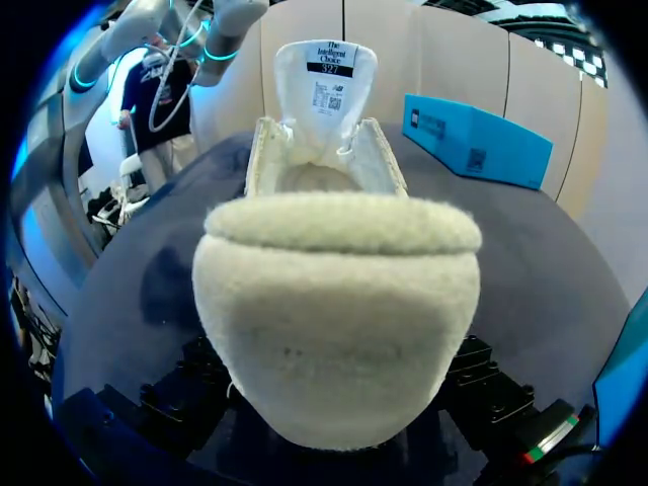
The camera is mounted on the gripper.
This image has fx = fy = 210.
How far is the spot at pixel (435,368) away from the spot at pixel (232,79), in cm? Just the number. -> 218.9
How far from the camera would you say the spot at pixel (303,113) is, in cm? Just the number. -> 12.5
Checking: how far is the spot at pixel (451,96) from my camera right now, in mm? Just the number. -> 1248
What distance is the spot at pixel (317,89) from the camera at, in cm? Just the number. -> 11.2
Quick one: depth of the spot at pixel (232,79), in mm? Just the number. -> 1266
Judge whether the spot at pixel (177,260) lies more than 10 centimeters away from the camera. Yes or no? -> Yes
